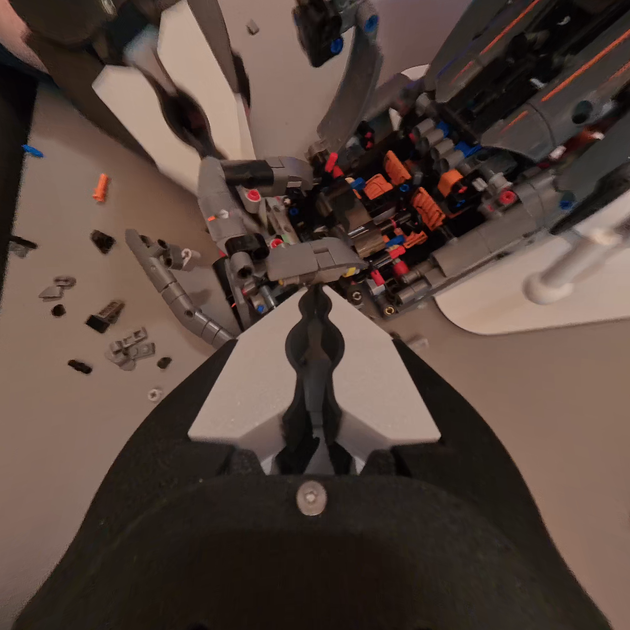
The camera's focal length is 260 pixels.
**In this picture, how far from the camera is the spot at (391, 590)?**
1.5 in

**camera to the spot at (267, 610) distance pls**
1.5 in

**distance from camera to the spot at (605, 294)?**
6.6 in

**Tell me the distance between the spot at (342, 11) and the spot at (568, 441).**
9.5 in

